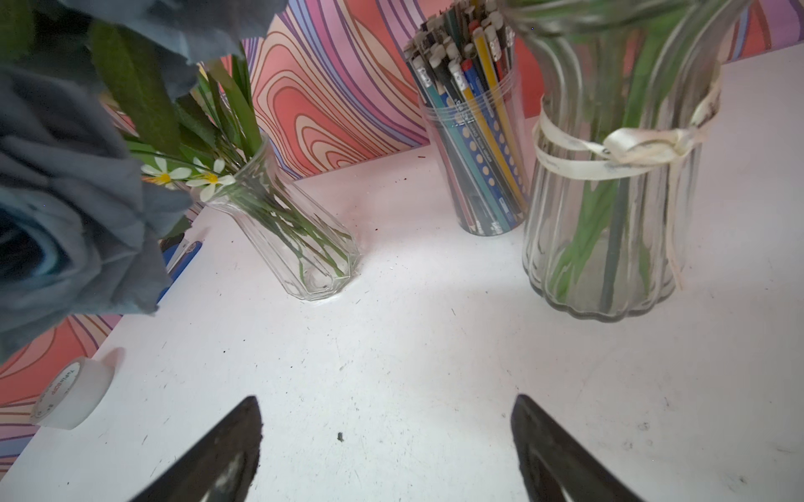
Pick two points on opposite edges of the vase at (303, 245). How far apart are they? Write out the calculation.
Actual size ≈ 17.5 cm
Opposite edges: (237, 172), (342, 288)
Size in the image = √((342 - 237)² + (288 - 172)²) = 156 px
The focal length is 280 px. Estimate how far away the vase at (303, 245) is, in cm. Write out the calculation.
Depth = focal length × actual size / size in the image = 280 × 17.5 / 156 = 31.4 cm
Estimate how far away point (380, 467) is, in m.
0.235
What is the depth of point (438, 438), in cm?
22.8
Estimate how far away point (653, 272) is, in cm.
18.4
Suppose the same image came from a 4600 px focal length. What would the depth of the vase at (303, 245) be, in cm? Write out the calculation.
Depth = focal length × actual size / size in the image = 4600 × 17.5 / 156 = 516.0 cm
